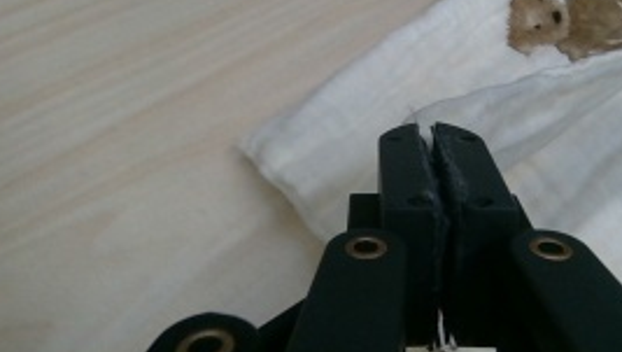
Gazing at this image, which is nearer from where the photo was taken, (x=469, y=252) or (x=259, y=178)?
(x=469, y=252)

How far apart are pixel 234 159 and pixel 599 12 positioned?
0.552 feet

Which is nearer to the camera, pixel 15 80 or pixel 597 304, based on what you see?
pixel 597 304

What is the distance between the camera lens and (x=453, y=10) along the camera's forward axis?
0.207 metres

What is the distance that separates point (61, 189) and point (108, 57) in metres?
0.059

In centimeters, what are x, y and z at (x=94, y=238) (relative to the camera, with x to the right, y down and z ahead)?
(-6.8, 2.0, 17.5)

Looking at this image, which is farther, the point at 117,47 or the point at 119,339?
the point at 117,47

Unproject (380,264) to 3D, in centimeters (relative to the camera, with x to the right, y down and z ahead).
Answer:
(1.0, 1.2, 7.0)

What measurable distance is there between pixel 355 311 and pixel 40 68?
19.5cm

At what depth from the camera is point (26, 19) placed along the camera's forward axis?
0.225 metres

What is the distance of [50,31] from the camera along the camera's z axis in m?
0.221

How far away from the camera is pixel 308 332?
5.9cm

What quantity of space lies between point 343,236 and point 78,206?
0.433 feet

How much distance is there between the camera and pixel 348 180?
177 millimetres

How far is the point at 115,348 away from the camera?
0.159 metres

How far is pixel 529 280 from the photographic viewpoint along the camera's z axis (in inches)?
2.53

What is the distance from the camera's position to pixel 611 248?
6.25 inches

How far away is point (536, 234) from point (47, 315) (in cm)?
14.7

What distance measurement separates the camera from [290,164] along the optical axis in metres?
0.181

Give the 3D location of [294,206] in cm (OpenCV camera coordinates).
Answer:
(-0.5, 1.0, 17.4)

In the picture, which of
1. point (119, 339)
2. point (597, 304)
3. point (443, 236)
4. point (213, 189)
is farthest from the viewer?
point (213, 189)

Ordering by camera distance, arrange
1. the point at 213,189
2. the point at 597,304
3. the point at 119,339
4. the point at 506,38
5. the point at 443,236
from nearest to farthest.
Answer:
the point at 597,304, the point at 443,236, the point at 119,339, the point at 213,189, the point at 506,38

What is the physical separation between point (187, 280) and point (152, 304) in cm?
1.2
